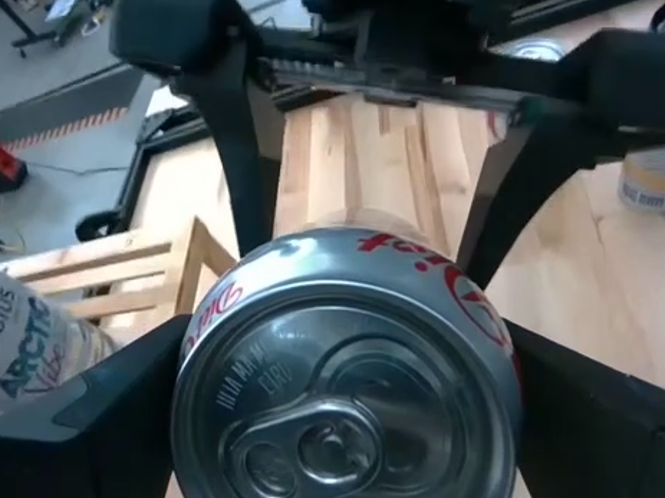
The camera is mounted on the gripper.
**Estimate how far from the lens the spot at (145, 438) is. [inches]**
That's 2.9 in.

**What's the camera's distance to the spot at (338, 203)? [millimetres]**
It's roughly 518 mm from the lens.

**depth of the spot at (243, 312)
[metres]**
The camera is 0.079 m from the spot at (243, 312).

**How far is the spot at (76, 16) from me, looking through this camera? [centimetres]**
The depth is 357.4 cm.

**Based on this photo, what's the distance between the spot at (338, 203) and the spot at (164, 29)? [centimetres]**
Close to 38.3 cm.

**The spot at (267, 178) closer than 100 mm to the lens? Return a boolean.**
False

